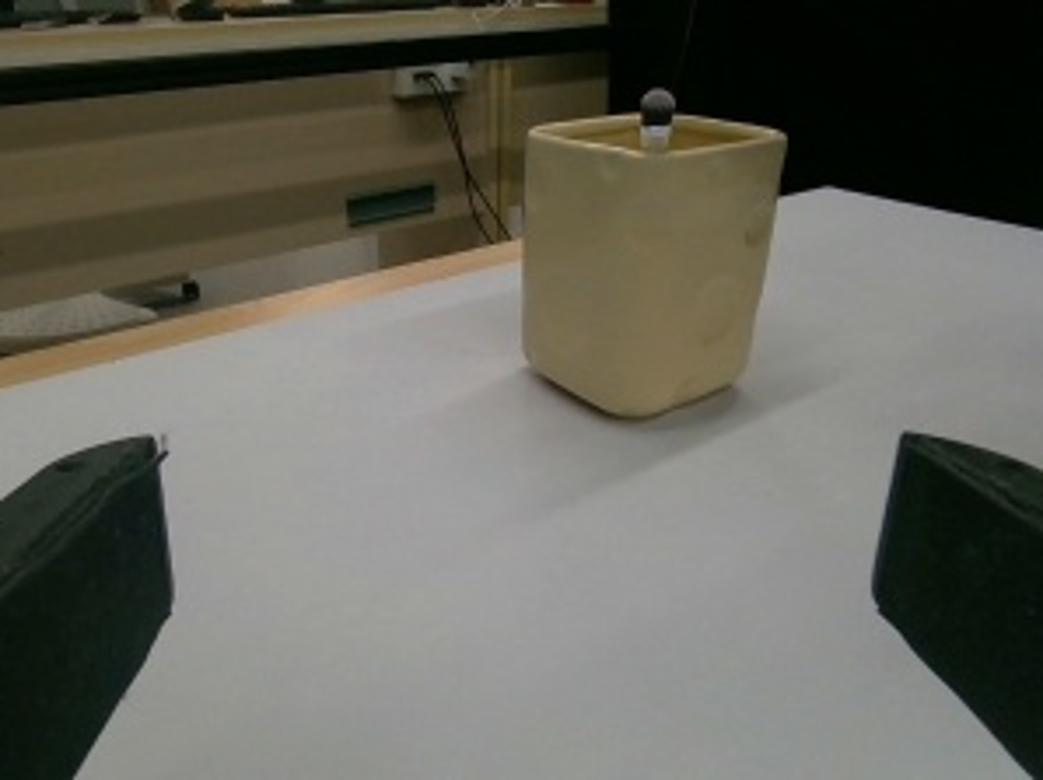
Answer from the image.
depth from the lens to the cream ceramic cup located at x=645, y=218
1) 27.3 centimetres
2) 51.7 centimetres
1) 27.3 centimetres
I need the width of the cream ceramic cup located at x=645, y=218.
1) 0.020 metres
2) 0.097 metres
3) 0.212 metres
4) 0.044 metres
2) 0.097 metres
